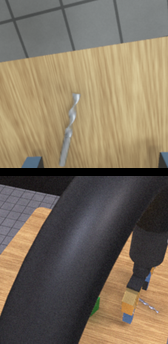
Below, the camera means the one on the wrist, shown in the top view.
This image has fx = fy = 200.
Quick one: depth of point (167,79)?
12.7 cm
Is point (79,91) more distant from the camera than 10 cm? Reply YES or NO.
YES
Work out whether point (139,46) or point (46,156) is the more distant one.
Point (46,156)
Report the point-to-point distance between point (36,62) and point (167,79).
8.5 cm
